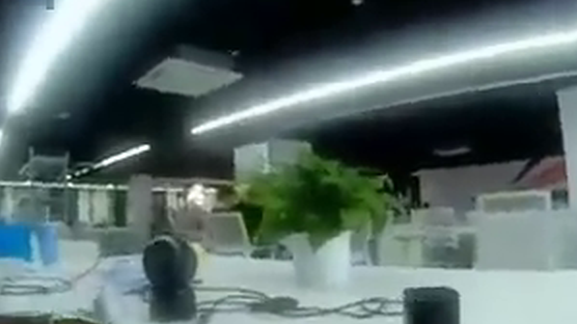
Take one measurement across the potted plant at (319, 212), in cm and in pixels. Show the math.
Physical size ≈ 26.6 cm
Opposite edges: (283, 244), (366, 172)
Apparent size = √((366 − 283)² + (244 − 172)²) = 110 px
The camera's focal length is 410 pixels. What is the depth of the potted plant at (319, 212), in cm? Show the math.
Depth = focal length × physical size ÷ apparent size = 410 × 26.6 ÷ 110 = 99.1 cm
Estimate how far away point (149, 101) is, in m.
4.672
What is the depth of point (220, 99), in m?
4.849
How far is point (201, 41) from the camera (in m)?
3.515
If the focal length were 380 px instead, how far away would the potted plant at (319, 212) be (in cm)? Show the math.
Depth = focal length × physical size ÷ apparent size = 380 × 26.6 ÷ 110 = 91.9 cm
